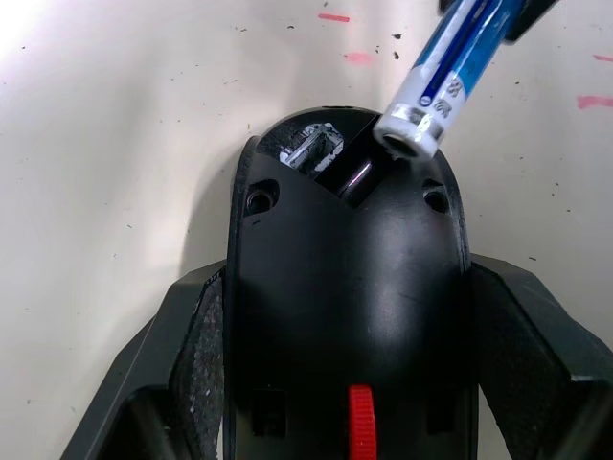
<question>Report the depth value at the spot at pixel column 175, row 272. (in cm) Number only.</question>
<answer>10.5</answer>
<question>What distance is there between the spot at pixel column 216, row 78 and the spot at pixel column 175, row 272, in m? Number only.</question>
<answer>0.069</answer>
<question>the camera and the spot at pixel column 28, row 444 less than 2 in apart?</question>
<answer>no</answer>
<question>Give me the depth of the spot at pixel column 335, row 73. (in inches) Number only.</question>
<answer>5.3</answer>
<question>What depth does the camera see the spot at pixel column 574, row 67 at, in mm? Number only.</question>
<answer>139</answer>
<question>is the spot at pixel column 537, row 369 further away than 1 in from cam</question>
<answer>yes</answer>
